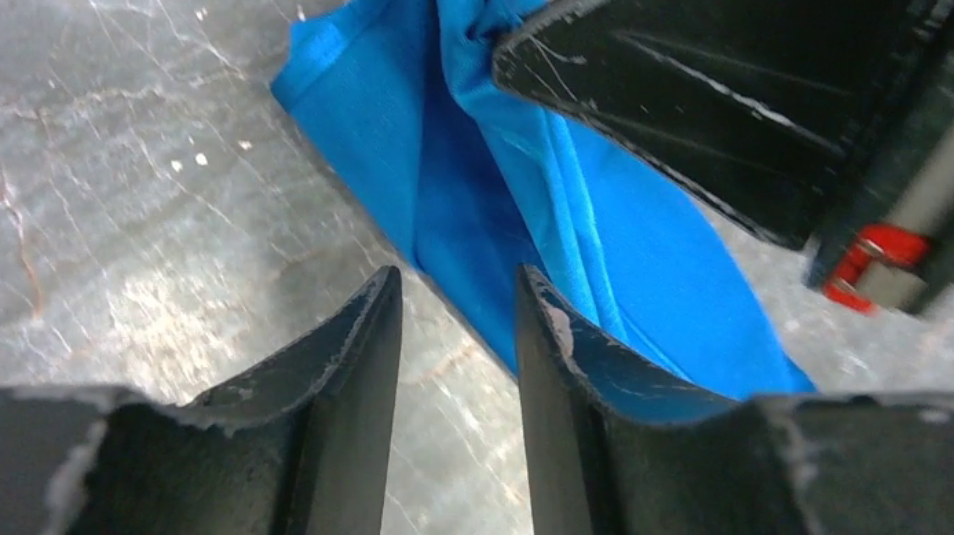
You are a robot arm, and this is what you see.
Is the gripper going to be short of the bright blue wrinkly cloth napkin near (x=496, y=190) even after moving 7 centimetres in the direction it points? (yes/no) No.
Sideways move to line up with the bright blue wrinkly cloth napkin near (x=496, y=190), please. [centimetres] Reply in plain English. It comes to 1.3 centimetres right.
